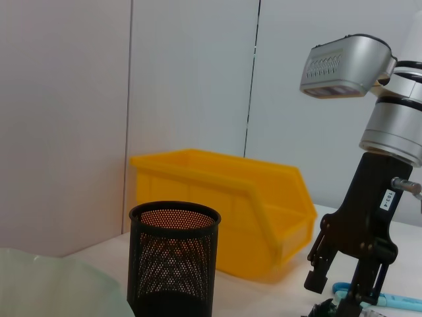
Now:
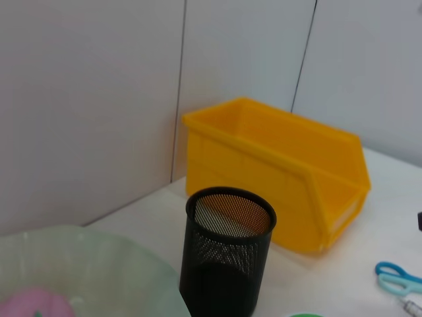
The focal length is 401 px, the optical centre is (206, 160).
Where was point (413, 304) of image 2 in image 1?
[373, 311]
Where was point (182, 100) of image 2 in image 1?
[130, 147]
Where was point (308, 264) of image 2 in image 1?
[265, 289]
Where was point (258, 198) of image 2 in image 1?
[202, 207]
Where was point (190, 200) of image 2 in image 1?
[134, 209]
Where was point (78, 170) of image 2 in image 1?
[20, 204]
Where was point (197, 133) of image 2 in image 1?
[145, 171]
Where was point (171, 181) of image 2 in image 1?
[121, 233]
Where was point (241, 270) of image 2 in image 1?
[189, 271]
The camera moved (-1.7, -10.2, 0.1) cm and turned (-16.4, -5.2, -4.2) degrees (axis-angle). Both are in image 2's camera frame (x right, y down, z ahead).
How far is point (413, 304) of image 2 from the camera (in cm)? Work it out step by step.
Same point in image 1: (373, 311)
Lens distortion: small
Without the rotation = (373, 311) rotated by (16.4, 5.2, 4.2) degrees = (397, 206)
Shift in y = 206 − 304 = -98 px
Pixels from centre = 206 − 160 = 46 px
Depth = (focal length × move down − pixels from centre × move ahead) / shift = (401 × (-10.2) − 46 × 0.1) / (-98) = (-4090.2 − 4.6) / (-98) = -4094.8 / (-98) = 41.8 cm
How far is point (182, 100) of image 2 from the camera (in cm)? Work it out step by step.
Same point in image 1: (130, 147)
Lens distortion: small
Without the rotation = (130, 147) rotated by (16.4, 5.2, 4.2) degrees = (170, 24)
Shift in y = 24 − 100 = -76 px
Pixels from centre = 24 − 160 = -136 px
Depth = (focal length × move down − pixels from centre × move ahead) / shift = (401 × (-10.2) − (-136) × 0.1) / (-76) = (-4090.2 − (-13.6)) / (-76) = -4076.6 / (-76) = 53.6 cm
